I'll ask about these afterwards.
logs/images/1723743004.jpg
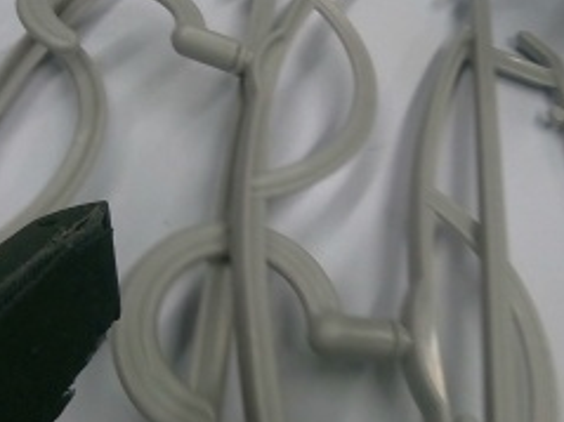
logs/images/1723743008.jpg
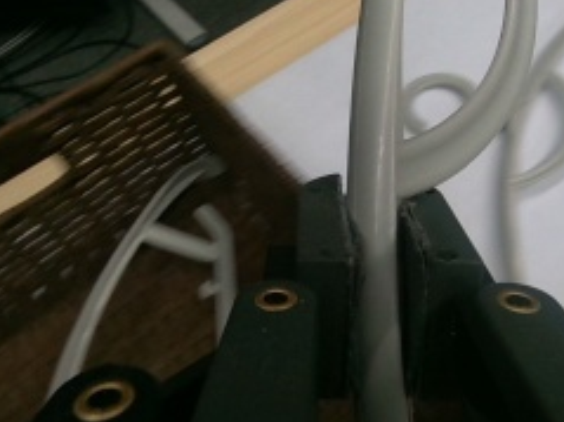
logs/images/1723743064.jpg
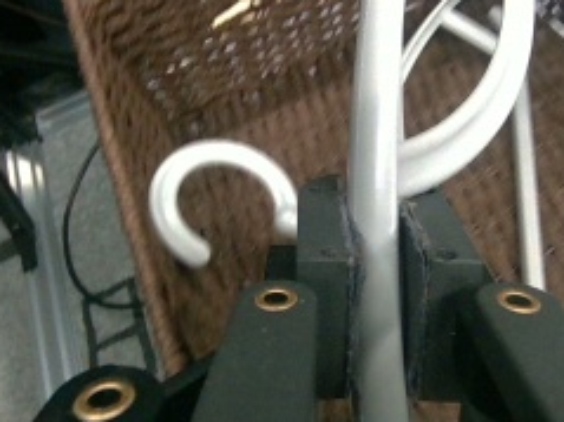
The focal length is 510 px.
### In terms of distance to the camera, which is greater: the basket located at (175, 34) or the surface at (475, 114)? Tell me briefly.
My answer is the basket located at (175, 34).

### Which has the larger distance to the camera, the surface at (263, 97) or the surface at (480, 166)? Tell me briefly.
Farther: the surface at (263, 97)

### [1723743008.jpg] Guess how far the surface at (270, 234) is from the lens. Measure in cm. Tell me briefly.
33.8 centimeters or so.

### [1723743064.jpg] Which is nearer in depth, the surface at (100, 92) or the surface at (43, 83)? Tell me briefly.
The nearer one is the surface at (100, 92).

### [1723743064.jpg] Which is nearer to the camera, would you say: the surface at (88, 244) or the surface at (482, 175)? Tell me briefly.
The closer one is the surface at (482, 175).

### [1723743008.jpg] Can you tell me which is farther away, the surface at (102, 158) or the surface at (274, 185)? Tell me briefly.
Looks like the surface at (102, 158).

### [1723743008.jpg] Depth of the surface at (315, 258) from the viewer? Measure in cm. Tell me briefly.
8.0 centimeters or so.

